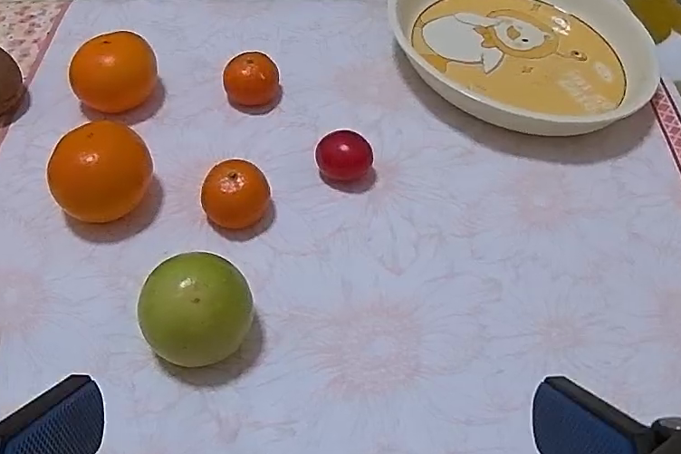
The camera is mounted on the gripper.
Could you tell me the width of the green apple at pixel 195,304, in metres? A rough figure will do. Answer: Something like 0.05 m.
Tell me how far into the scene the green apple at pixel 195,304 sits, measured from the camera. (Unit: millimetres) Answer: Its depth is about 288 mm.
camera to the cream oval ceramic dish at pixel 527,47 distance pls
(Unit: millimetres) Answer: 471 mm or so.
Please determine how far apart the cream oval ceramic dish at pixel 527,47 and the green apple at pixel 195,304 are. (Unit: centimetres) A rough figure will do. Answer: Best guess: 32 cm.
